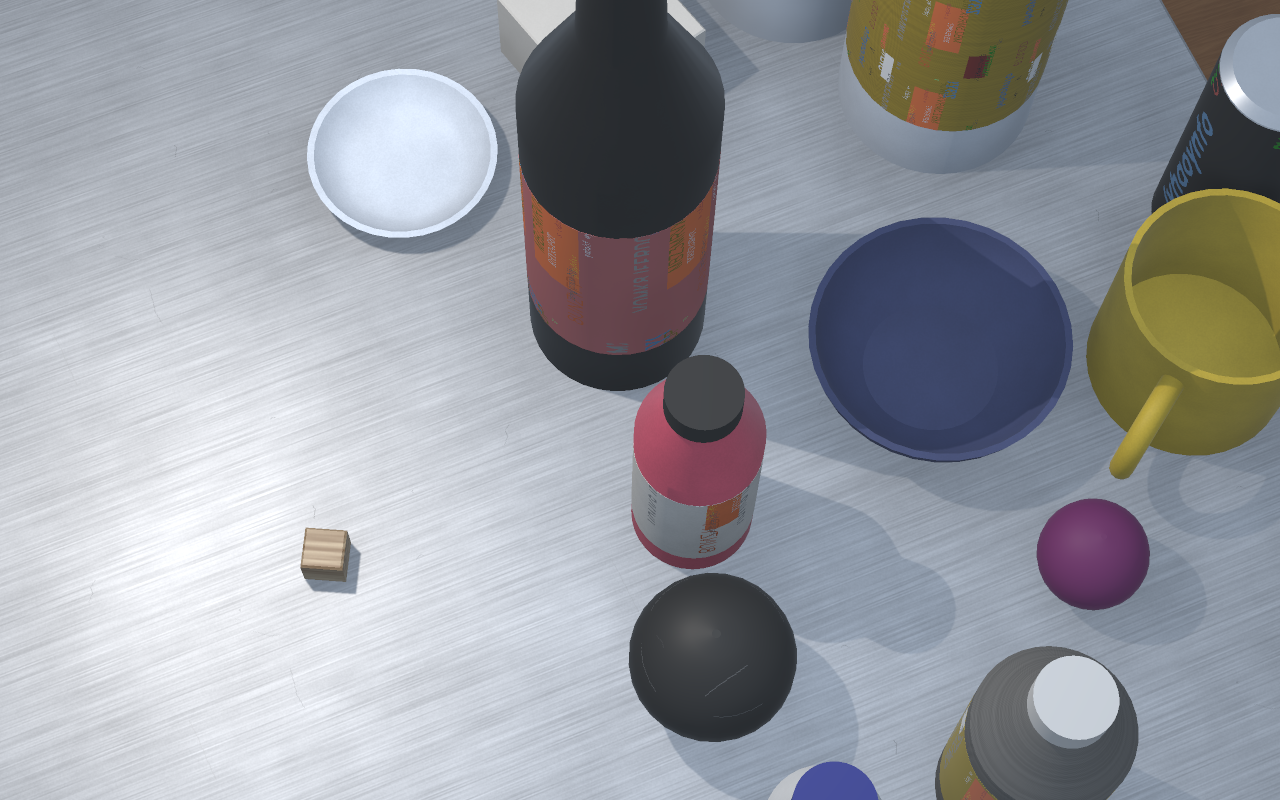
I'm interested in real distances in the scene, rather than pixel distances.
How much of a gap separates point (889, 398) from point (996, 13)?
0.17m

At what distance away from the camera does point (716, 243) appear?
1040 millimetres

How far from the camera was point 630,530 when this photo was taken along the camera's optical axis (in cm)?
99.0

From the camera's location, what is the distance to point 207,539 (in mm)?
986

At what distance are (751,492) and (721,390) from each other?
0.07m

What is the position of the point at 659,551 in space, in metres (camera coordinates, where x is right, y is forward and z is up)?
(0.008, 0.976, -0.063)

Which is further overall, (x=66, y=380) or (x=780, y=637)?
(x=66, y=380)

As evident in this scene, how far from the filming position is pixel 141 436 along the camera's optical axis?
3.290ft

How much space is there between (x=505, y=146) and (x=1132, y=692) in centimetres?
36.2

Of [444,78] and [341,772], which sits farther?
[444,78]

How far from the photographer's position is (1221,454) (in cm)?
100.7

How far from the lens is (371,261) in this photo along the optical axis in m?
1.03

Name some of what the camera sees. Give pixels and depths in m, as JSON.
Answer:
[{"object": "ball", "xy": [1093, 554], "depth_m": 0.943}, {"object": "bowl", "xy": [940, 339], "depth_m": 1.020}]

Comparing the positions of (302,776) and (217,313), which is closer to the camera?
(302,776)

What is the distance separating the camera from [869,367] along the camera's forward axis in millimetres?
1015

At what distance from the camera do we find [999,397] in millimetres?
1008

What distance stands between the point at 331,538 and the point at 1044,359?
0.31 metres

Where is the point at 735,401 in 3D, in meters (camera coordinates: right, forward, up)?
(0.035, 0.869, -0.001)
